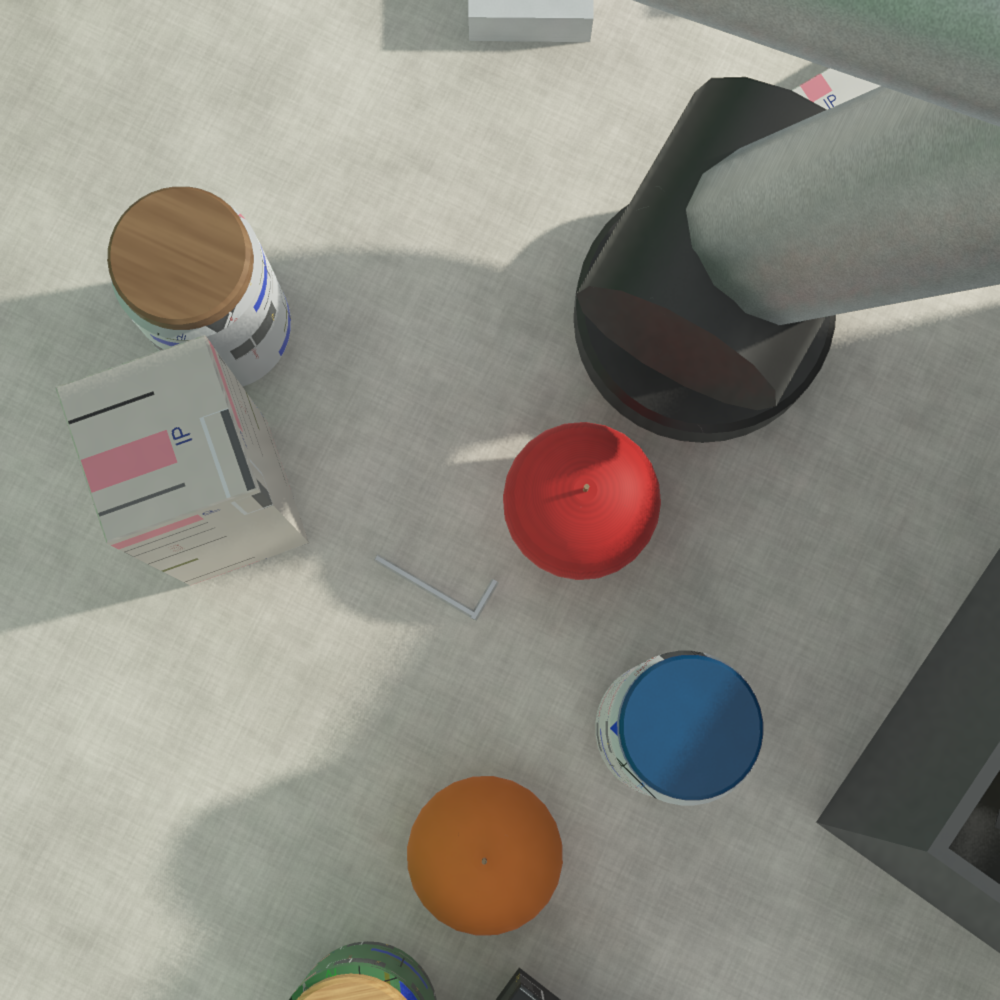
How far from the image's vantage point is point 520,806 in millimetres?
785

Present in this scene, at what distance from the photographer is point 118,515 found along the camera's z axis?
2.215 ft

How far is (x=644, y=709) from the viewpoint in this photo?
71.8 centimetres

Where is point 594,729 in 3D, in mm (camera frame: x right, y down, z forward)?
(50, 123, 850)

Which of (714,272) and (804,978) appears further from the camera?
(804,978)

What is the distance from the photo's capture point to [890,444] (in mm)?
874

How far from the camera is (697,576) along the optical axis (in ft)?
2.830

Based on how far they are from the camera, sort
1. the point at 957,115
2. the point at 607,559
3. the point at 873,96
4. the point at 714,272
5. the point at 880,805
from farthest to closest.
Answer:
the point at 607,559 → the point at 880,805 → the point at 714,272 → the point at 873,96 → the point at 957,115

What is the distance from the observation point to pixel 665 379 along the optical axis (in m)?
0.843

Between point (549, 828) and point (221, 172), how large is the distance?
40.5 cm

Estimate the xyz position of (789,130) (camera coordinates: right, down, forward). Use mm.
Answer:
(118, -150, 648)

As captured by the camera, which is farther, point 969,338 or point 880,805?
point 969,338

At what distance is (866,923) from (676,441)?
274 millimetres

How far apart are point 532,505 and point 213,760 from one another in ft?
0.728

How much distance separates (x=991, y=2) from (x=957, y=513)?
0.499 meters

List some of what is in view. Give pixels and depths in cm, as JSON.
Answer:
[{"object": "hex key", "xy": [439, 593], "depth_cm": 85.7}]

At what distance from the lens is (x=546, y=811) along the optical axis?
79.9cm

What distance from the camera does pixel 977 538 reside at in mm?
866
